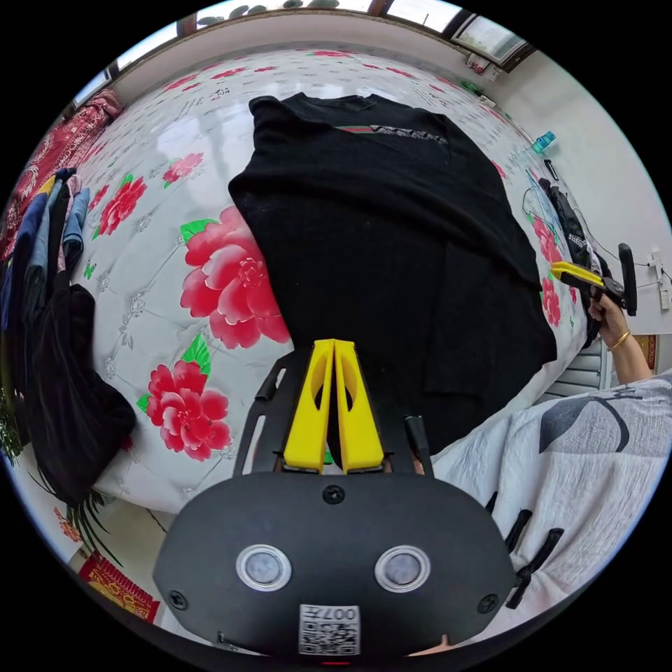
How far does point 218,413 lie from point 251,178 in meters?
0.283

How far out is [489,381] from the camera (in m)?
0.219

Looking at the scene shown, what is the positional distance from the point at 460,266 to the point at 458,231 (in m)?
0.059

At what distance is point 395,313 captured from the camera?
207mm

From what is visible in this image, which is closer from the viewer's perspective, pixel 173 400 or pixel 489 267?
pixel 173 400

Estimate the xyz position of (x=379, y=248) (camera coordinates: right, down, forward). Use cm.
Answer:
(4.6, -10.7, 20.8)

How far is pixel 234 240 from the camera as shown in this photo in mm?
192

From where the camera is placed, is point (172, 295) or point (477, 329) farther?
point (477, 329)

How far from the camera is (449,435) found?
21.5 cm

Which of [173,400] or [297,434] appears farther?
[173,400]

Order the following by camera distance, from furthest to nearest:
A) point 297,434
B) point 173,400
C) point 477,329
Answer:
point 477,329
point 173,400
point 297,434

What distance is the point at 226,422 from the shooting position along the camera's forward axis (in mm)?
187

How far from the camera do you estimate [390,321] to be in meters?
0.206

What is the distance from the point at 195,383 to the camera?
0.184 metres

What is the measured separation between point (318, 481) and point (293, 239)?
0.214 m

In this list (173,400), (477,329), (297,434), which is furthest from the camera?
(477,329)

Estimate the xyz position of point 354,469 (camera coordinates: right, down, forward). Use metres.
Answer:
(0.006, 0.045, 0.061)

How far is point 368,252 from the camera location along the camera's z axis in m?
0.206

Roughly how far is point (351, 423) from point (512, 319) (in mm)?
331

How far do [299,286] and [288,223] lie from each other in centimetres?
7.7

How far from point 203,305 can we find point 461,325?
1.003 feet

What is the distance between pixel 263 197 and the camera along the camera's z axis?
18.8 centimetres

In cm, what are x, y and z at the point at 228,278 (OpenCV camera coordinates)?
(-12.1, -7.0, 19.0)
